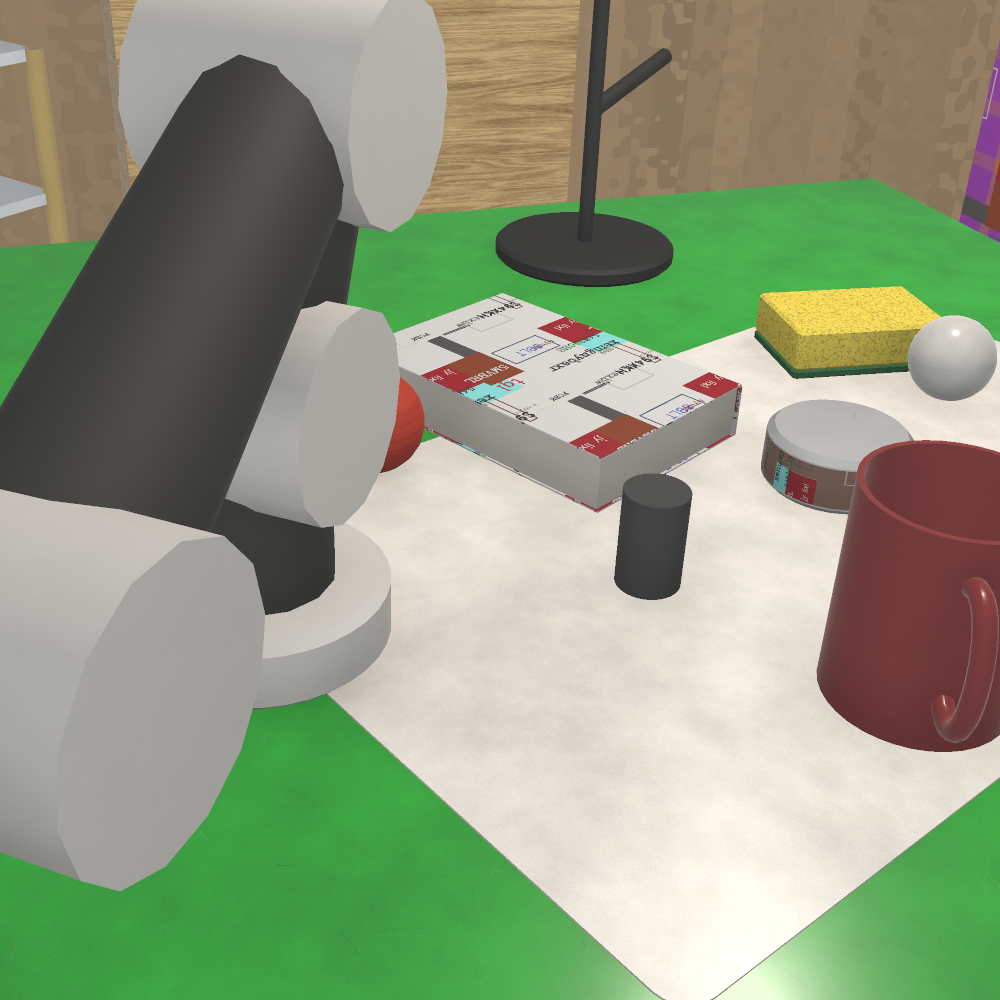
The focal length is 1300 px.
<question>Quick sanity check: the mug @ (x=919, y=599) more than 30 cm out from the camera?</question>
<answer>Yes</answer>
<question>The ball @ (x=952, y=358) from the mug @ (x=919, y=599), distance? No need to be exact.</question>
<answer>That's roughly 35 cm.</answer>
<question>what depth is the ball @ (x=952, y=358) at
No need to be exact.</question>
<answer>Around 84 cm.</answer>
<question>is the camera less than 180 cm away from the can @ (x=824, y=450)</question>
<answer>Yes</answer>
<question>What depth does the camera see the book @ (x=562, y=398) at? No need to be exact.</question>
<answer>Maybe 78 cm.</answer>
<question>What is the distance between the camera and the surface at (x=131, y=341)? No need to be exact.</question>
<answer>Looks like 39 cm.</answer>
<question>Give me the depth of the surface at (x=22, y=118). No need to be exact.</question>
<answer>Roughly 297 cm from the viewpoint.</answer>
<question>Let me check the distance from the book @ (x=562, y=398) to the can @ (x=824, y=450). No need to be exact.</question>
<answer>16 cm</answer>
